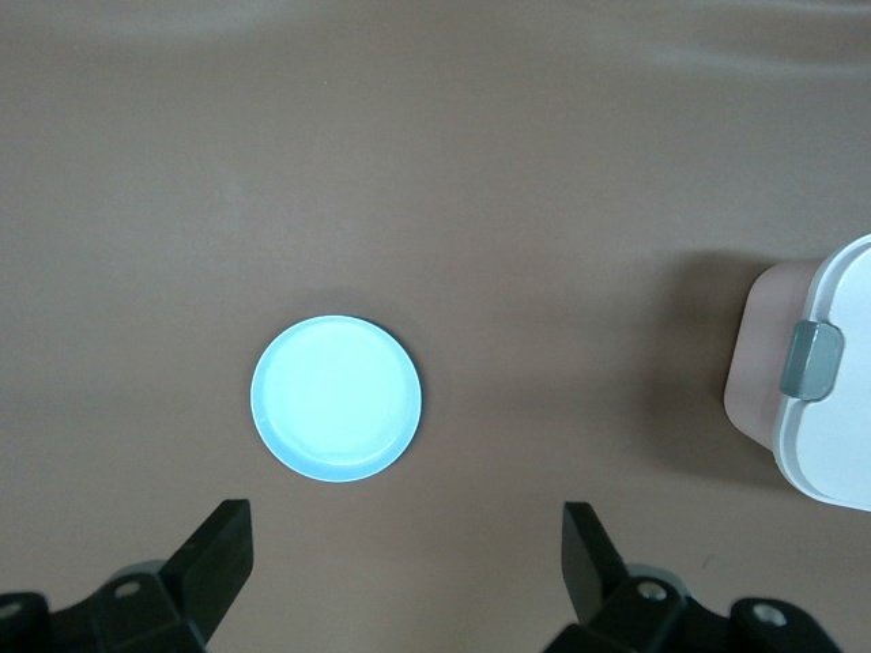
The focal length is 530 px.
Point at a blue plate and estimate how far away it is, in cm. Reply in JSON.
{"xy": [336, 396], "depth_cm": 59.1}
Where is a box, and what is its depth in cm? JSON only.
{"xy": [830, 396], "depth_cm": 43.8}
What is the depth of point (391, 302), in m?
0.582
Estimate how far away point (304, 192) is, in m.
0.567
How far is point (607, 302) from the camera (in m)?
0.582
